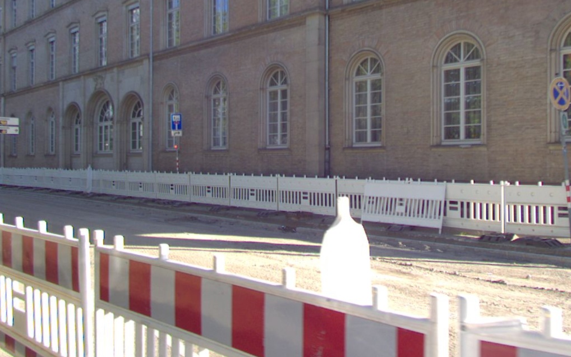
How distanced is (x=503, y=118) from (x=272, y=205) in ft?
21.2

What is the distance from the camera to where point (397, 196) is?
12654 millimetres

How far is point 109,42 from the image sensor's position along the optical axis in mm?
27266

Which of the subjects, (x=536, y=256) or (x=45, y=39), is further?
(x=45, y=39)

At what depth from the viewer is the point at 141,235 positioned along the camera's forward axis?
12442mm

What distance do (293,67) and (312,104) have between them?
1539 millimetres

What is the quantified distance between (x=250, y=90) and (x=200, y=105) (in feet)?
9.75

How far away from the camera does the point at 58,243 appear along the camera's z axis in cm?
1120

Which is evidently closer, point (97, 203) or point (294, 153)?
point (294, 153)

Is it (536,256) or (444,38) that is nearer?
(536,256)

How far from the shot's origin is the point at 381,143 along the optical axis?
53.2 ft

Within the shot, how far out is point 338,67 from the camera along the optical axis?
56.0ft

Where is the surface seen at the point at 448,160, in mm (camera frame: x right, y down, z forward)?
(4202, -466, 14489)

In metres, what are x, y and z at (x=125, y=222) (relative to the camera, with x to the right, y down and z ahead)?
(-4.41, 1.17, 15.44)

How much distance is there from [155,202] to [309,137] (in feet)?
21.0

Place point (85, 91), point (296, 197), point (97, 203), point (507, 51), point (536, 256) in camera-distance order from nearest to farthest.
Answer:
point (536, 256), point (507, 51), point (296, 197), point (97, 203), point (85, 91)

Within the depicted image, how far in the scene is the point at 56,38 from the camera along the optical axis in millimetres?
31978

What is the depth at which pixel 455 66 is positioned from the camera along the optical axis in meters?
14.5

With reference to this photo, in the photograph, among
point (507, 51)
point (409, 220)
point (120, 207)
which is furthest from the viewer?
point (120, 207)

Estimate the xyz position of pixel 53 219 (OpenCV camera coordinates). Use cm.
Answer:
(-669, 113, 1606)

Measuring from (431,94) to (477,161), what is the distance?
7.01ft

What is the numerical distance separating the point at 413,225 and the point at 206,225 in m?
5.81

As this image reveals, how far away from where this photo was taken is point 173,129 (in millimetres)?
21841
